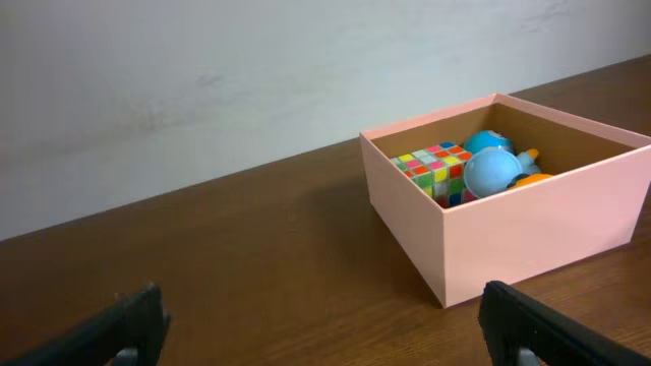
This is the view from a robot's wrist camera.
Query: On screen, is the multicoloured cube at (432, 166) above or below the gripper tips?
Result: above
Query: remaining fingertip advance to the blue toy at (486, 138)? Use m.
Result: 0.303 m
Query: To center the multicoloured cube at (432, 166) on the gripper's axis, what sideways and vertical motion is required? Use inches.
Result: right: 4.8 in; down: 3.0 in
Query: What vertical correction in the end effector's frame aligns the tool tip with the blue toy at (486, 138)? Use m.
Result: down: 0.051 m
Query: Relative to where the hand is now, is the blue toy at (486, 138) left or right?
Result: right
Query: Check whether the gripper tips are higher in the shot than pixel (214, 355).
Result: yes
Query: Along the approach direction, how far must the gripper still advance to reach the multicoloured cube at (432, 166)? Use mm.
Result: 275 mm
